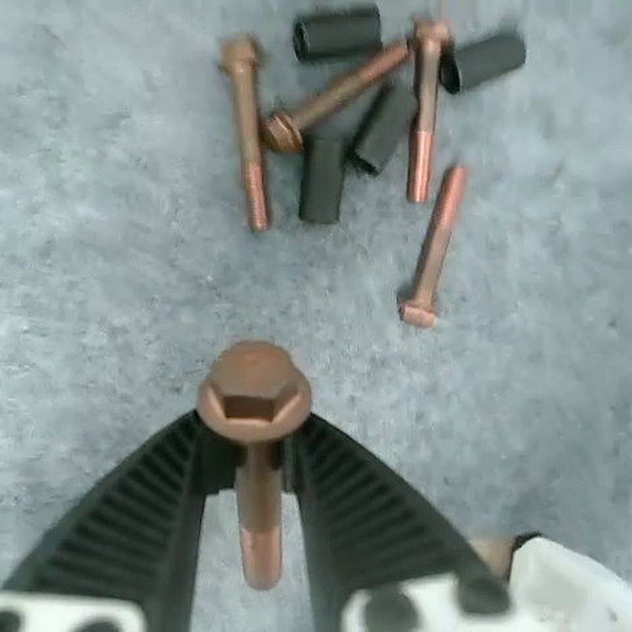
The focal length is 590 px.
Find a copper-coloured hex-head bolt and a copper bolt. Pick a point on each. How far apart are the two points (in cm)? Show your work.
Copper-coloured hex-head bolt: at (285, 125), depth: about 24.5 cm
Copper bolt: at (238, 49), depth: about 23.8 cm
Gap across the image: about 3.3 cm
Depth gap = 24.5 - 23.8 = 0.7 cm
Total distance = sqrt(gap across the image^2 + depth gap^2) = sqrt(3.3^2 + 0.7^2) = 3.4 cm
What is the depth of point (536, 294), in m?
0.297
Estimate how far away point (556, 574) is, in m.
0.265
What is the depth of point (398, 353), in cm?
28.5
